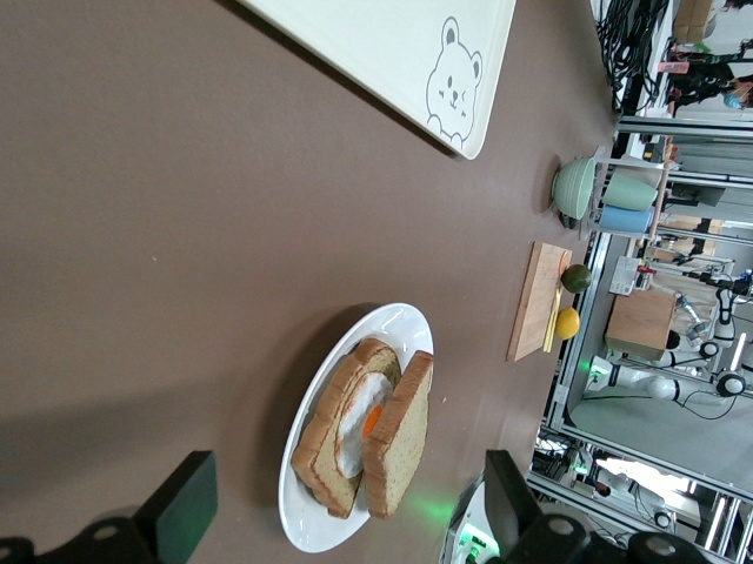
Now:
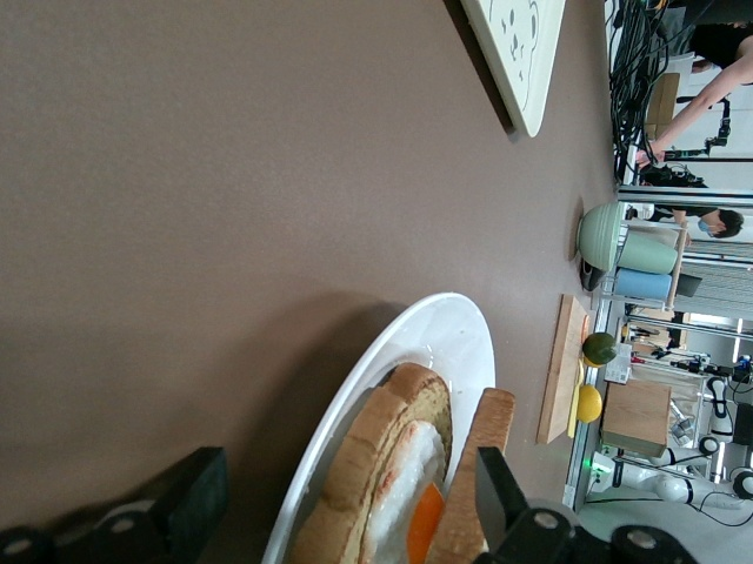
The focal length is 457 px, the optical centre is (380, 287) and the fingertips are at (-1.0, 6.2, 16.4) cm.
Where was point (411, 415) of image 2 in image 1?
[365, 370]
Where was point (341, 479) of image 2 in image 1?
[325, 405]
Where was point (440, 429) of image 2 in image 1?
[390, 373]
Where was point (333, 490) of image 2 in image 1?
[321, 411]
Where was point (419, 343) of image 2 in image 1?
[377, 327]
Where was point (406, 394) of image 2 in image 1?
[363, 359]
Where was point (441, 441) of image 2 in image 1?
[389, 380]
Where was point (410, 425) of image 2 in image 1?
[364, 376]
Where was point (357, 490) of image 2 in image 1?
[332, 411]
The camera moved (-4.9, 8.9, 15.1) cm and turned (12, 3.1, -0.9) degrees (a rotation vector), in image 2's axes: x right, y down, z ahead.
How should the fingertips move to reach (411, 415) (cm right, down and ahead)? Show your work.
Same point in image 1: (365, 370)
Lens distortion: small
Without the rotation = (365, 370) rotated by (-12, -3.1, 0.9) degrees = (336, 474)
Disparity in x = 336 − 411 = -75 px
Pixels from centre = 336 − 380 = -44 px
Depth = (focal length × move right − pixels from centre × move ahead) ÷ disparity = (457 × (-4.9) − (-44) × 15.1) ÷ (-75) = (-2239.3 − (-664.4)) ÷ (-75) = -1574.9 ÷ (-75) = 21.0 cm
Right of the camera = (x − centre x) × depth ÷ focal length = (411 − 380) × 21.0 ÷ 457 = 1.4 cm
Down from the camera = (y − centre y) × depth ÷ focal length = (415 − 287) × 21.0 ÷ 457 = 5.9 cm
From the fingertips = (right, down, depth) − fingertips = (1.4, 5.9, 21.0) − (-1.0, 6.2, 16.4) = (2.4, -0.3, 4.6) cm
Between the fingers? no
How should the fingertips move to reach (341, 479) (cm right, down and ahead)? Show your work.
Same point in image 1: (325, 405)
Lens distortion: small
Without the rotation = (325, 405) rotated by (-12, -3.1, 0.9) degrees = (291, 515)
Disparity in x = 291 − 341 = -50 px
Pixels from centre = 291 − 380 = -89 px
Depth = (focal length × move right − pixels from centre × move ahead) ÷ disparity = (457 × (-4.9) − (-89) × 15.1) ÷ (-50) = (-2239.3 − (-1343.9)) ÷ (-50) = -895.4 ÷ (-50) = 17.9 cm
Right of the camera = (x − centre x) × depth ÷ focal length = (341 − 380) × 17.9 ÷ 457 = -1.5 cm
Down from the camera = (y − centre y) × depth ÷ focal length = (479 − 287) × 17.9 ÷ 457 = 7.5 cm
From the fingertips = (right, down, depth) − fingertips = (-1.5, 7.5, 17.9) − (-1.0, 6.2, 16.4) = (-0.5, 1.3, 1.5) cm
Between the fingers? maybe
